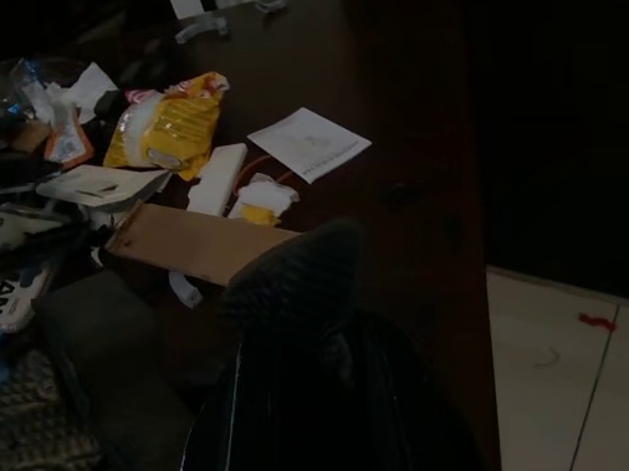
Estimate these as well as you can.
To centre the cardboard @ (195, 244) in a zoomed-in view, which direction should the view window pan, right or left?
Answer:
Left.
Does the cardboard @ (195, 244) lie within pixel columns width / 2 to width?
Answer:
No.
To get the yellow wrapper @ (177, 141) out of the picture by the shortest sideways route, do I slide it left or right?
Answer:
Left.
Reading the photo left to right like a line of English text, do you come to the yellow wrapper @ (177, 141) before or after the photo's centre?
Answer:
Before.
